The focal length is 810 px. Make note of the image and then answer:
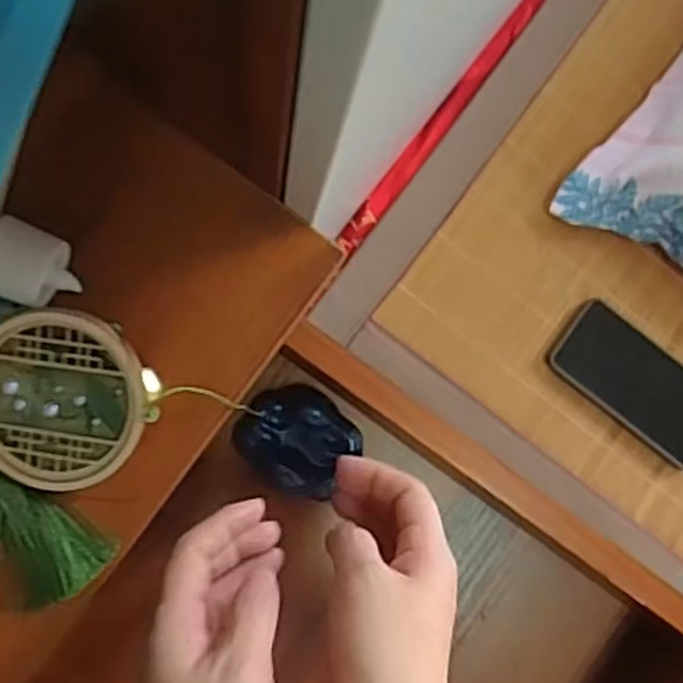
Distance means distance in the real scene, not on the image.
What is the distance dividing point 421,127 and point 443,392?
0.239 meters

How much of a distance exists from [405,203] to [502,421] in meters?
0.214

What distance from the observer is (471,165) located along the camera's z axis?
0.742 metres

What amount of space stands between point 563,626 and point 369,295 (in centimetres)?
30.9

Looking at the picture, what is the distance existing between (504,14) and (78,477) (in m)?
0.577

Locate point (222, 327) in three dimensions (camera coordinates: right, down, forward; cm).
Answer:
(-5.8, -0.7, 39.7)

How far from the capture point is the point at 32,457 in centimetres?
37.2

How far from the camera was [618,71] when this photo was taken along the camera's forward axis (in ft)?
2.534

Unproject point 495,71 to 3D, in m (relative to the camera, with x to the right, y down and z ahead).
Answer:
(0.144, -0.253, 0.749)

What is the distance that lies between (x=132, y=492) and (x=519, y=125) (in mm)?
530

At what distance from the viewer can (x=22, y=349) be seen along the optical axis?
1.196 ft

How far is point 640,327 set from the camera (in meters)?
0.757

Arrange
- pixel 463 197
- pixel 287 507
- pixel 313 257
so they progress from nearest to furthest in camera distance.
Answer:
pixel 313 257
pixel 287 507
pixel 463 197

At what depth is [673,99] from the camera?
0.741 m

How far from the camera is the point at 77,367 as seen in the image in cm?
36.4

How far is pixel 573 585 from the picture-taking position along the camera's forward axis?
0.575 m

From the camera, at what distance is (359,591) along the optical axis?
1.116 ft

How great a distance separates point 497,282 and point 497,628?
0.310m

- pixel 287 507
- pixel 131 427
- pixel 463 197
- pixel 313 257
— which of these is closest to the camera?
pixel 131 427

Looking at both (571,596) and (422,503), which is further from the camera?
(571,596)

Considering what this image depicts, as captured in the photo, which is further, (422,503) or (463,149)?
(463,149)

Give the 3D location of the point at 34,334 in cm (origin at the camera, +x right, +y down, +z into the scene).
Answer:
(-13.6, -0.3, 36.2)

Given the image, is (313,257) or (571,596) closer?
(313,257)
